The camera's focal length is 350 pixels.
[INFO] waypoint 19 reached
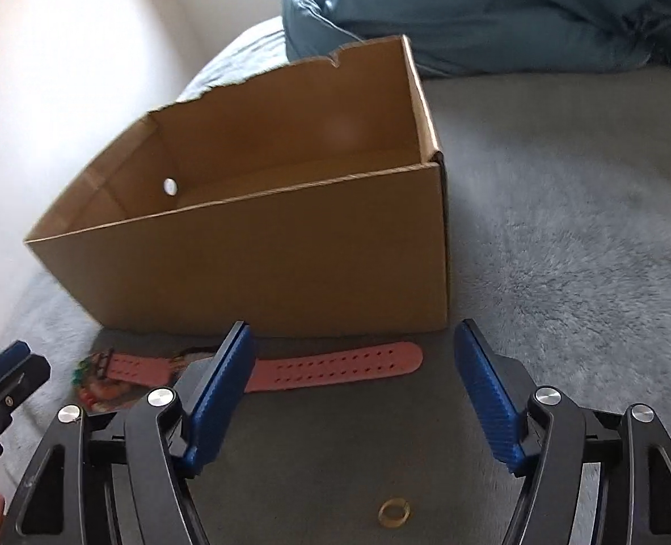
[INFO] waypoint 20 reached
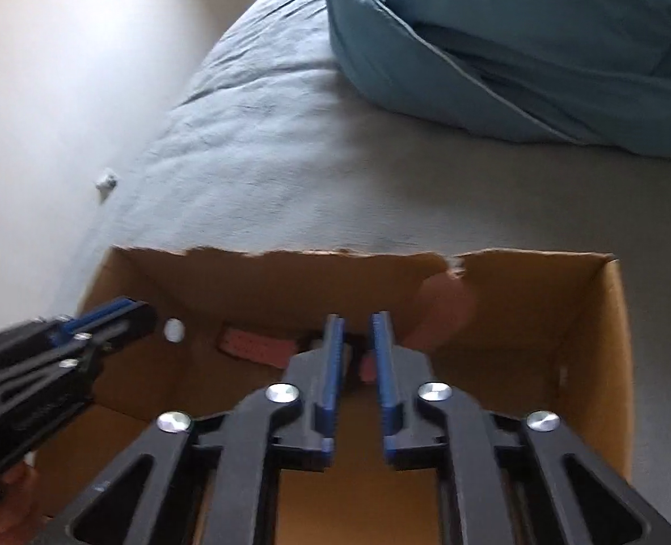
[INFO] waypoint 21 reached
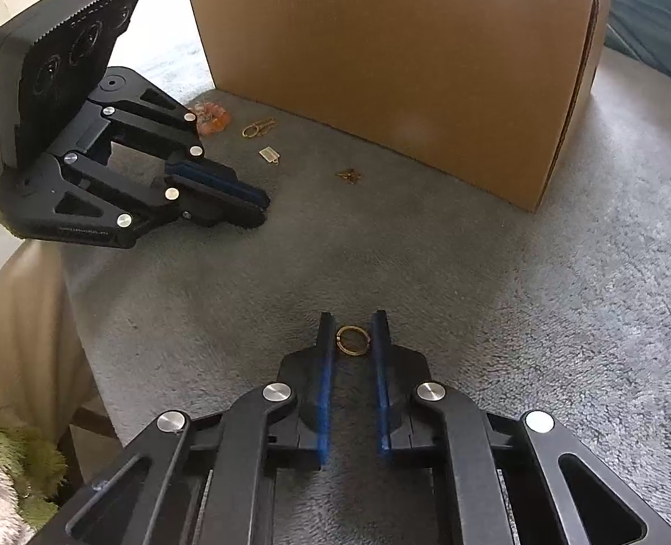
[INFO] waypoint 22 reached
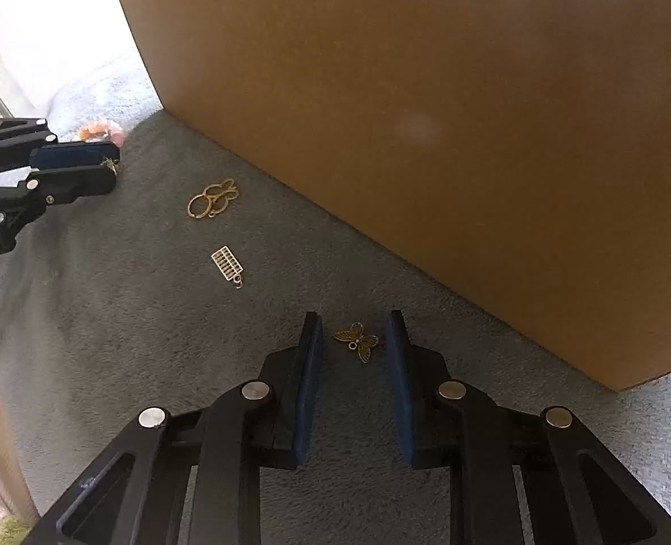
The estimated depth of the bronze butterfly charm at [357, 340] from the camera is 111 mm.
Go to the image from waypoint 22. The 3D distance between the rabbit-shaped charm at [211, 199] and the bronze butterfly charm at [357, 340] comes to 94 mm.
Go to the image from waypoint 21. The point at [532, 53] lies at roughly 90 mm from the camera.
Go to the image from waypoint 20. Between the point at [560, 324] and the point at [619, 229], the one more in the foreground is the point at [560, 324].
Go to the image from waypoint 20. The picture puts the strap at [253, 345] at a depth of 244 mm.
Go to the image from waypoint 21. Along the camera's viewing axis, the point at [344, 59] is 152 mm out.
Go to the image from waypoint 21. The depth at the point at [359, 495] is 85 mm.
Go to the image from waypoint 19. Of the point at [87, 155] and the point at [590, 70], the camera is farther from the point at [87, 155].
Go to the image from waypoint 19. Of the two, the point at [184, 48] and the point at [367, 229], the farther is the point at [184, 48].
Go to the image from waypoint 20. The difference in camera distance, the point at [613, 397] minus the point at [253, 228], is -239 mm.
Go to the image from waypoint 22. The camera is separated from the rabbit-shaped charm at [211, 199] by 151 mm.
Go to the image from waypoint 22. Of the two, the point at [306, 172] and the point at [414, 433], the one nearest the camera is the point at [414, 433].
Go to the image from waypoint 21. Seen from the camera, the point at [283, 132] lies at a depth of 203 mm.
